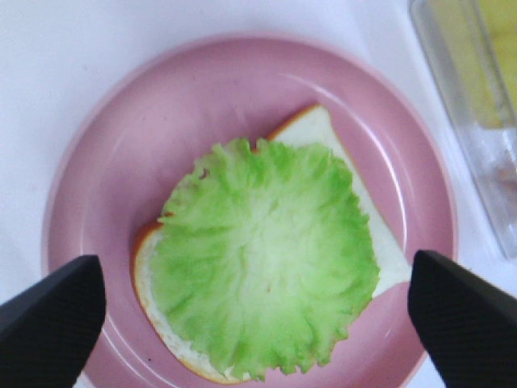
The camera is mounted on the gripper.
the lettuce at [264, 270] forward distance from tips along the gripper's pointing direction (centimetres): 7.0
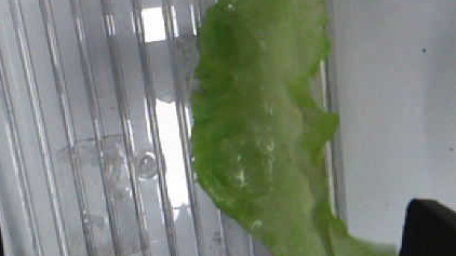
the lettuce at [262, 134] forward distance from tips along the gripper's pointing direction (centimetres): 7.0
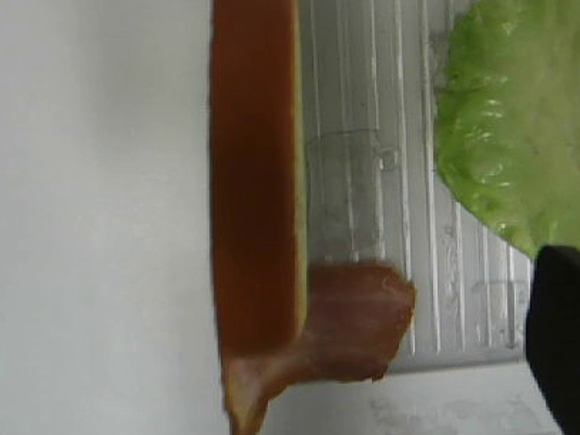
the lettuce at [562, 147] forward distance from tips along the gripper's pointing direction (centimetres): 13.9
